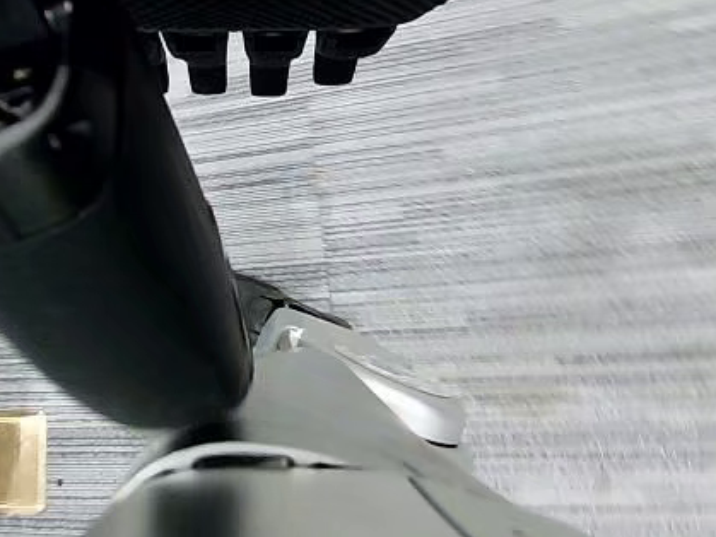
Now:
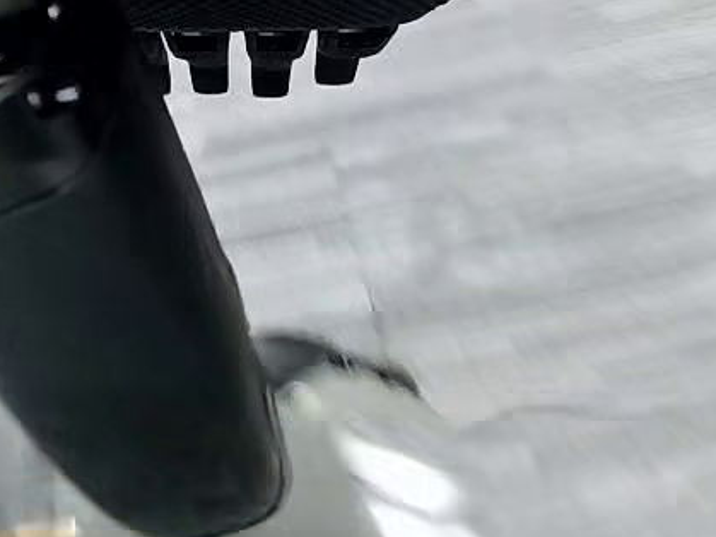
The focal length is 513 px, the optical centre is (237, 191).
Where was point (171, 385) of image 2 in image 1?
on the gripper
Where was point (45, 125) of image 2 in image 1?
on the gripper
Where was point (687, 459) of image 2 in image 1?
[622, 445]
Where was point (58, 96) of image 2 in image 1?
on the gripper
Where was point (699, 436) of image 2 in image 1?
[641, 424]
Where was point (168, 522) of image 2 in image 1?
on the gripper
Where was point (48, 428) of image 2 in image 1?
on the gripper
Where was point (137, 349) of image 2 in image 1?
on the gripper
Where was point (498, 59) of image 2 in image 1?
[491, 7]
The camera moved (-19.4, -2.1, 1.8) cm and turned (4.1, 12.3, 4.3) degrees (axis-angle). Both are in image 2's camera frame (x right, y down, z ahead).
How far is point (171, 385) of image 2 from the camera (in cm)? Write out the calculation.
Same point in image 1: it moves with the camera, so can't triangulate
Depth by eye ~ 7.5 cm
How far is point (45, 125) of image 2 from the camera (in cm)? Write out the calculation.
Same point in image 1: it moves with the camera, so can't triangulate
Depth by eye ~ 5.3 cm
